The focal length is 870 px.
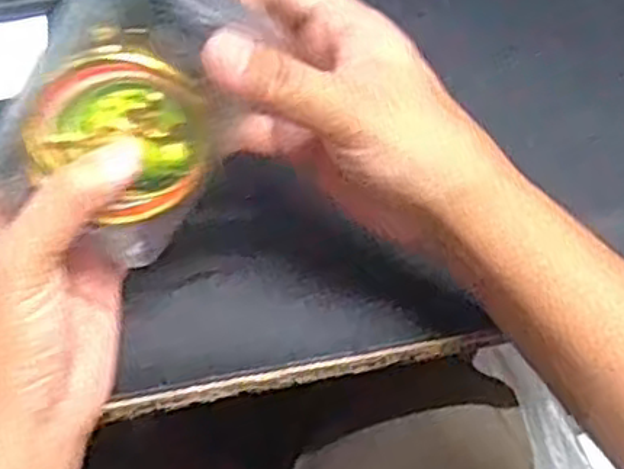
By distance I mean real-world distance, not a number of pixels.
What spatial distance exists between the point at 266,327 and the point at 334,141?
0.406ft

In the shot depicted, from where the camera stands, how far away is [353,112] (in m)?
0.294

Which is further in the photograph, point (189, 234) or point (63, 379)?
point (189, 234)

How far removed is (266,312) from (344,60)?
0.132m

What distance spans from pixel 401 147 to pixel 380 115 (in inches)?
0.52

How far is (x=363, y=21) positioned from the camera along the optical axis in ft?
1.044

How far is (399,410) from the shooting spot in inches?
22.62

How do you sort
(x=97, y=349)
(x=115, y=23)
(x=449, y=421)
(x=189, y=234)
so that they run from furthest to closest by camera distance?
(x=449, y=421) → (x=189, y=234) → (x=97, y=349) → (x=115, y=23)

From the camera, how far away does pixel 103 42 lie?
292 millimetres

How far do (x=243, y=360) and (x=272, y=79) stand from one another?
0.153 metres

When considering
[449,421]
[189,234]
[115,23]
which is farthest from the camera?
[449,421]

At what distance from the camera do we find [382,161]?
30.2 cm

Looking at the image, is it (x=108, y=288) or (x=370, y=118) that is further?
(x=108, y=288)

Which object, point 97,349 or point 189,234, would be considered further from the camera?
point 189,234

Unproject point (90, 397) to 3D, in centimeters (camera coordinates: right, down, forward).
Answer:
(-8.3, 6.0, 33.1)

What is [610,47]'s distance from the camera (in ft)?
1.621

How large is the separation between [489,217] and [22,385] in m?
0.172

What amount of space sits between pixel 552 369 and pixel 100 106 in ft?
0.625

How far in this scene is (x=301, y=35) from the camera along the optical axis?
0.331m

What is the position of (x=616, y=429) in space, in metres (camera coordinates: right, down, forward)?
(0.111, 0.070, 0.325)

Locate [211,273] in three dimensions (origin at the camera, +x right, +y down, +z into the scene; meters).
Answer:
(-0.045, 0.017, 0.390)

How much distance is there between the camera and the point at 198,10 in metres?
0.287

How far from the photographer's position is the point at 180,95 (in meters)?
0.304
